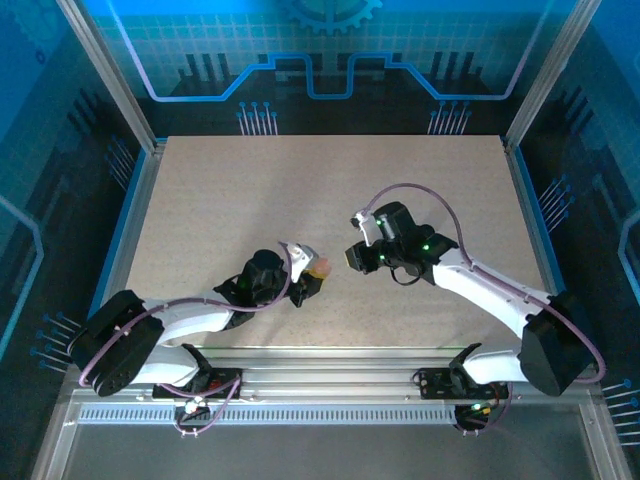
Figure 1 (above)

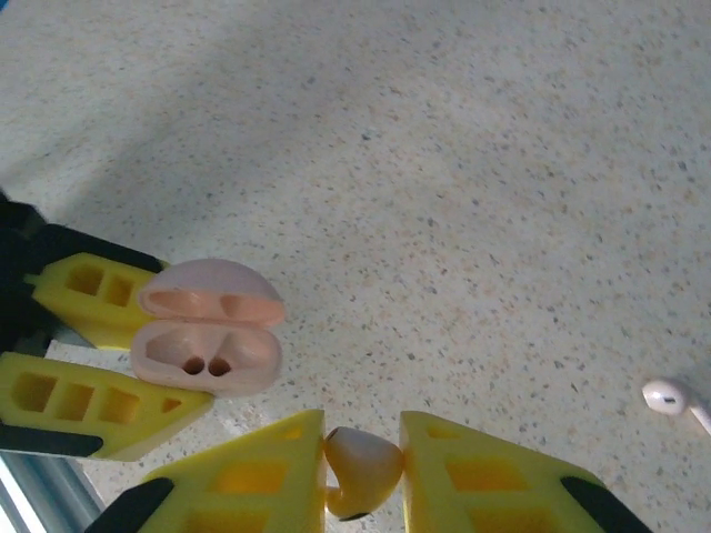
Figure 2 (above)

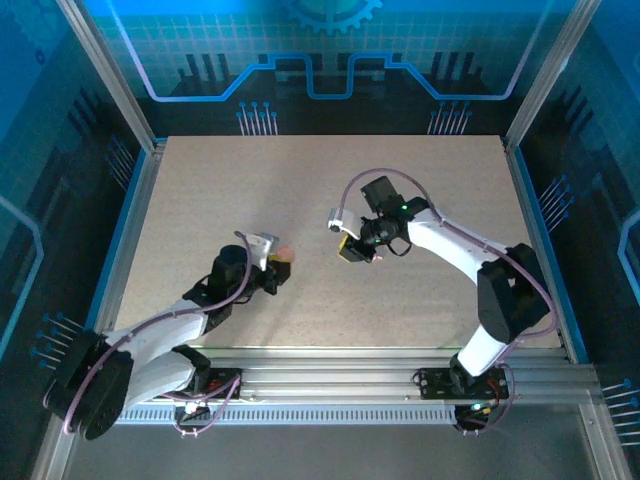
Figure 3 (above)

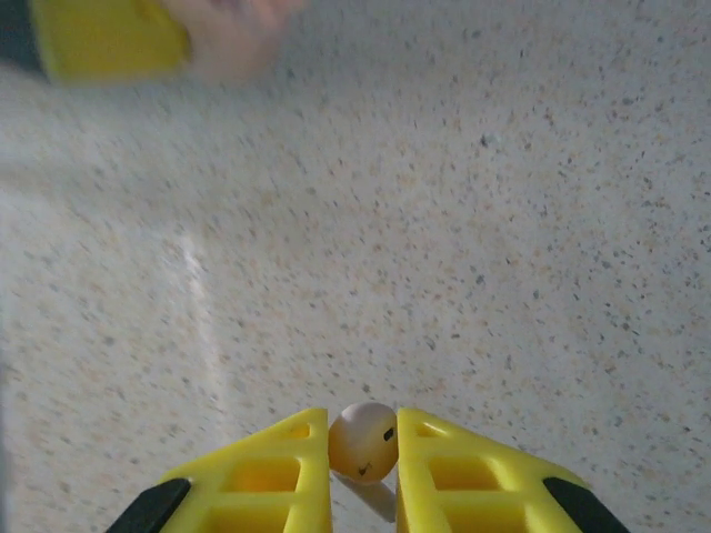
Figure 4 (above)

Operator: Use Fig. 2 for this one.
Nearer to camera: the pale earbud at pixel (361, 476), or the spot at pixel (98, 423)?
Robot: The pale earbud at pixel (361, 476)
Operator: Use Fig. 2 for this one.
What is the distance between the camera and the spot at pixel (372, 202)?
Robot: 0.258 m
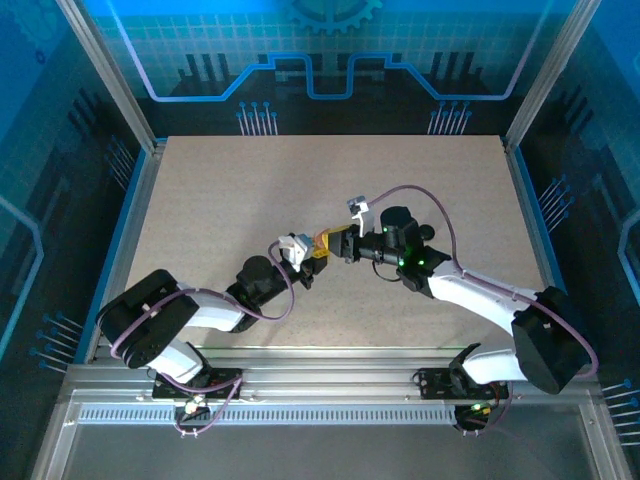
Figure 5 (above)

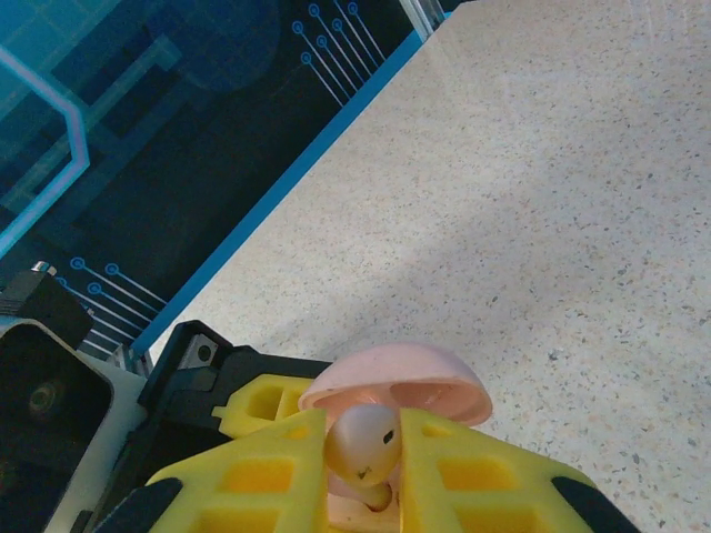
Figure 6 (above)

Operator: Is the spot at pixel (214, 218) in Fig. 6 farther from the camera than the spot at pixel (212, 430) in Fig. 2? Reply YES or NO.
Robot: YES
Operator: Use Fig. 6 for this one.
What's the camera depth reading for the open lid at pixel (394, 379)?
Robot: 0.096 m
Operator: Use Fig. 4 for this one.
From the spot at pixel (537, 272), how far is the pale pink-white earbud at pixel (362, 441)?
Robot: 0.150 m
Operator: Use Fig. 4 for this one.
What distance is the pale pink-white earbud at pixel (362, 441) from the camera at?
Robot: 0.085 m
